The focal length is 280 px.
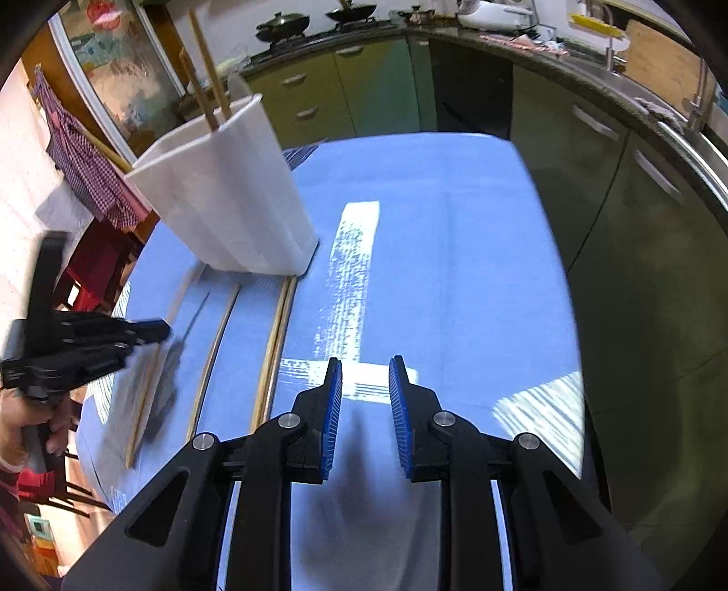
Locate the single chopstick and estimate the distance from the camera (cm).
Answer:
[213, 350], 24.1 cm

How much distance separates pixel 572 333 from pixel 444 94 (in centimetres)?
125.7

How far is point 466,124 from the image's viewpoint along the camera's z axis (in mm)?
933

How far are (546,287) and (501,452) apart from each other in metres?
0.184

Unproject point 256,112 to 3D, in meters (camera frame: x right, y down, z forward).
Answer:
(-0.070, -0.125, 0.147)

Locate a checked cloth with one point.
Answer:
(82,167)

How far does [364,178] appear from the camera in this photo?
321mm

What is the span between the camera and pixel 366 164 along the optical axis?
0.337 m

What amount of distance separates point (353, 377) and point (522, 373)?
0.125 metres

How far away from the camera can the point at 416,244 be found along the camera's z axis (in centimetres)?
25.2

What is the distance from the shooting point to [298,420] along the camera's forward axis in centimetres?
7.8

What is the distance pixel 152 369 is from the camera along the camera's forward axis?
247 mm

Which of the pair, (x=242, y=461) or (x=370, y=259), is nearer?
(x=242, y=461)

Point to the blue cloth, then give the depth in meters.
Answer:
(455, 272), 0.228 meters

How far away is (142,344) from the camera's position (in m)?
0.195

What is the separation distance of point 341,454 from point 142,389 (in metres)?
0.245

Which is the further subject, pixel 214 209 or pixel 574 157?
pixel 574 157

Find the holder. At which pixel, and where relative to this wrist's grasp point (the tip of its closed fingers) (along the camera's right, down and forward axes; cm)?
[227,191], offset (-9.3, -11.0, 3.6)

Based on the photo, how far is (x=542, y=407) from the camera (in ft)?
0.518

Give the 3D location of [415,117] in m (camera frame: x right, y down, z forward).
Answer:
(0.328, -1.114, 1.433)

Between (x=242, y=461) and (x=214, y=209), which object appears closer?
(x=242, y=461)
